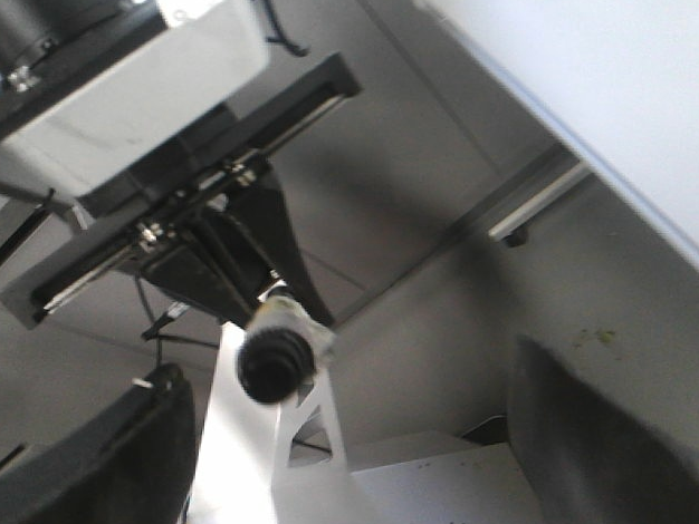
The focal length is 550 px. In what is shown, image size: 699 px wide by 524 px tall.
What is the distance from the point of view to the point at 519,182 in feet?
3.91

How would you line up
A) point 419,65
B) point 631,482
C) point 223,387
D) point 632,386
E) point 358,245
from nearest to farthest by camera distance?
point 631,482
point 223,387
point 419,65
point 632,386
point 358,245

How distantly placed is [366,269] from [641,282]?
1.805 feet

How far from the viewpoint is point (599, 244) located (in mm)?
1124

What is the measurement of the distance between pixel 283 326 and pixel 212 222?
0.247 feet

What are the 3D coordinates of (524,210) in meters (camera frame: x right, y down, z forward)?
(0.372, -0.111, 1.177)

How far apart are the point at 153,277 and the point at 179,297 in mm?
14

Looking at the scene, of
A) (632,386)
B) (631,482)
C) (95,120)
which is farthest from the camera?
(632,386)

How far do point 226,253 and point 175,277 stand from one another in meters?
0.02

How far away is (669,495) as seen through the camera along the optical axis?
0.213ft

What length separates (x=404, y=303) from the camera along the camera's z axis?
1334 mm

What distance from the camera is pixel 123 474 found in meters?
0.08

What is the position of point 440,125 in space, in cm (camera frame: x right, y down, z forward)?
(16.6, -24.9, 99.9)

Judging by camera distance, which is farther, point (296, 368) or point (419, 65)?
point (419, 65)

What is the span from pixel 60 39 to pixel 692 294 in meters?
1.08

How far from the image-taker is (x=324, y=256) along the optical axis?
3.845 feet

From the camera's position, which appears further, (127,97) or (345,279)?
(345,279)

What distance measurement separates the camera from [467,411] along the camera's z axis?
114.7 cm

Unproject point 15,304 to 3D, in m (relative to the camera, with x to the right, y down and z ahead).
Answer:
(-0.122, 0.016, 0.201)

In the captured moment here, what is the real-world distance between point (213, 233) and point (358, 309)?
45.74 inches

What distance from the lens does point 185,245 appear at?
20.1 cm

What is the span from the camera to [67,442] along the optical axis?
3.23 inches

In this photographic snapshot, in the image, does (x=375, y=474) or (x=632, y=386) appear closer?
(x=375, y=474)
